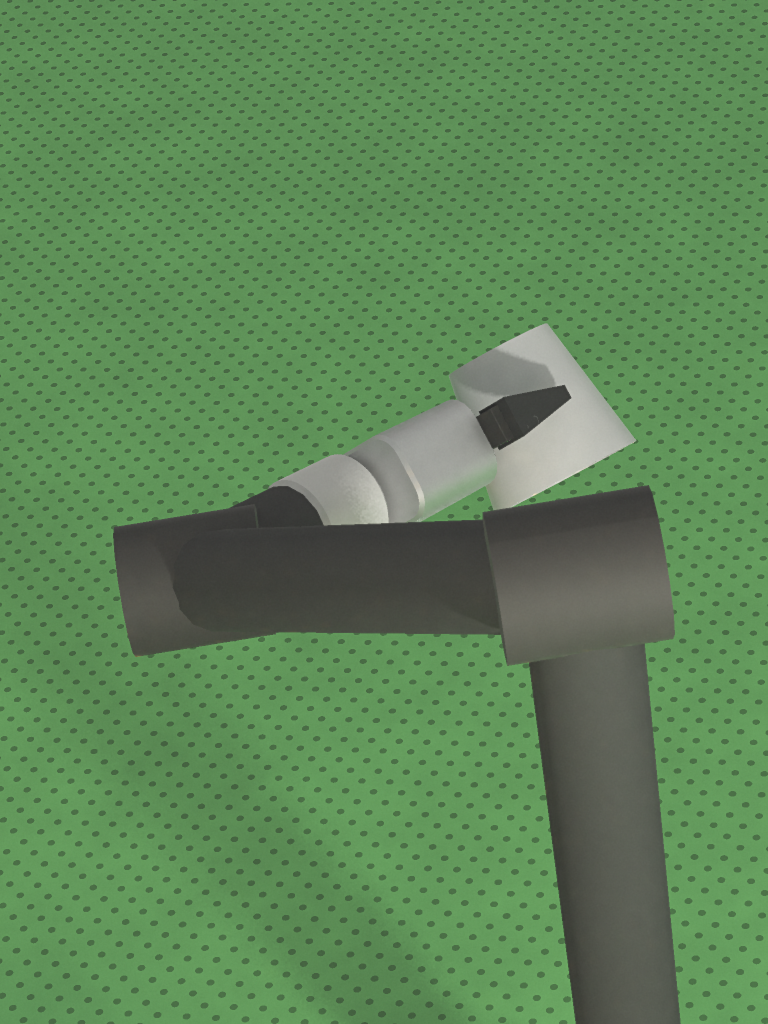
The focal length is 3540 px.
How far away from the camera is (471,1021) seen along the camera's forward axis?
82.84 inches

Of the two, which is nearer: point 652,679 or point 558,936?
point 558,936

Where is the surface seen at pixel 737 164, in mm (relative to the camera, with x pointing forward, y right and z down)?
(2717, 272, -267)

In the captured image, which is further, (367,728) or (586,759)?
(367,728)

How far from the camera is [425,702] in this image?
91.09 inches

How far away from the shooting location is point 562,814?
1.592 metres

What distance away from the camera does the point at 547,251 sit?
2.664 meters

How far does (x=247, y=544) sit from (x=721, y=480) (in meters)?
0.799

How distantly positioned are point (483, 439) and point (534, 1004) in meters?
0.423

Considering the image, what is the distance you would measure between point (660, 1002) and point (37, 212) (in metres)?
1.258

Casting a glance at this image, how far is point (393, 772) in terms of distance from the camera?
7.444ft

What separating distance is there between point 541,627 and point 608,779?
11.4cm

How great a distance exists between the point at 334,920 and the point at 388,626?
0.605 metres

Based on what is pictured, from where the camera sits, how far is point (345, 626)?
5.381ft

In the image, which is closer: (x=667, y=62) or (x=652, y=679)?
(x=652, y=679)

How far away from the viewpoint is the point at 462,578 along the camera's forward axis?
1536 millimetres

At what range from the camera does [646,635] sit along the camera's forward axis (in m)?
1.492

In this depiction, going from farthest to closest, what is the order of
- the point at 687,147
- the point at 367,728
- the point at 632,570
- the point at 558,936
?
the point at 687,147
the point at 367,728
the point at 558,936
the point at 632,570

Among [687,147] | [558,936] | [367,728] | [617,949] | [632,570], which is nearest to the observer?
[632,570]

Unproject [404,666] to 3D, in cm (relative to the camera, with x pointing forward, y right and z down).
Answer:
(234.2, 1.4, 10.2)

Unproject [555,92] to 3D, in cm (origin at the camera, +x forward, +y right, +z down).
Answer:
(282.0, 13.7, -33.5)

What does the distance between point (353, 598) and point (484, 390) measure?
32.4cm

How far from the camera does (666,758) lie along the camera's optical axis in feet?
7.375
